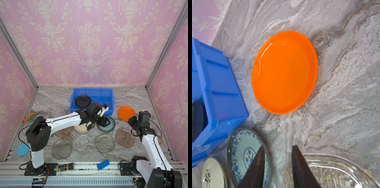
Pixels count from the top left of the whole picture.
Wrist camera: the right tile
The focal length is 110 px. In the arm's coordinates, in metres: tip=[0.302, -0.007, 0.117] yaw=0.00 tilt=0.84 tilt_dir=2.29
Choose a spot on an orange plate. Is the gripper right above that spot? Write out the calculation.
Orange plate: at (284, 73)
Spot straight below the gripper: (313, 129)
Error right in the image ~ -0.052 m
Error up in the image ~ 0.100 m
Image right, in the arm's axes = (cos(yaw), sin(yaw)) = (cos(0.00), sin(0.00)) = (1.000, 0.000)
Image up, in the arm's axes = (-sin(yaw), cos(yaw)) = (0.000, 1.000)
Move = error right * image right + error up * image up = -0.052 * (1.000, 0.000) + 0.100 * (0.000, 1.000) = (-0.052, 0.100) m
Goal = tip + move = (0.302, -0.007) + (-0.052, 0.100) = (0.250, 0.093) m
Length of the move = sqrt((-0.052)**2 + 0.100**2) = 0.113 m
Lined up (within 0.02 m)? 0.113 >= 0.02, so no
